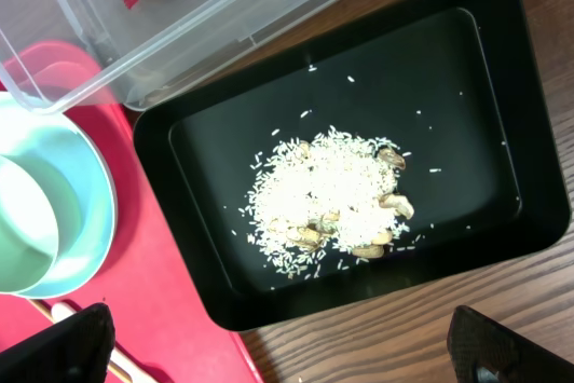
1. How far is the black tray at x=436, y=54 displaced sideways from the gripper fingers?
11.1 cm right
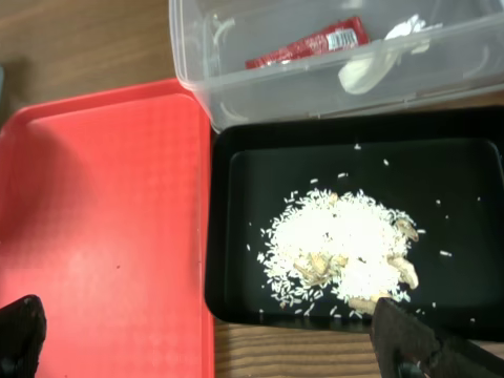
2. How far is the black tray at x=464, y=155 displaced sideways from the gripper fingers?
23.5 cm right
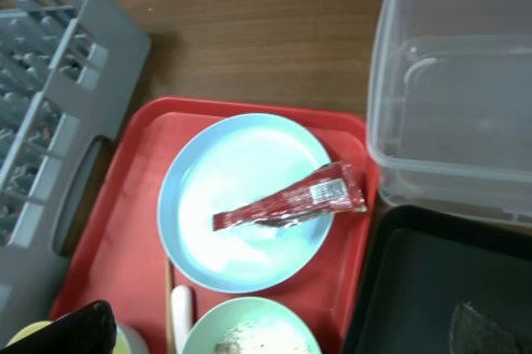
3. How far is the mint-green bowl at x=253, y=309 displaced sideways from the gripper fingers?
2.5 cm left
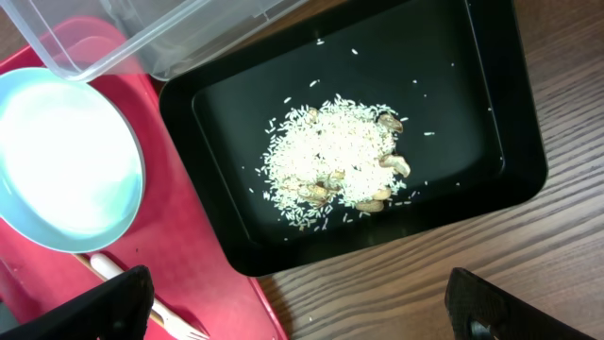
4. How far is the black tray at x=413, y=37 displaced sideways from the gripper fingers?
9.2 cm right
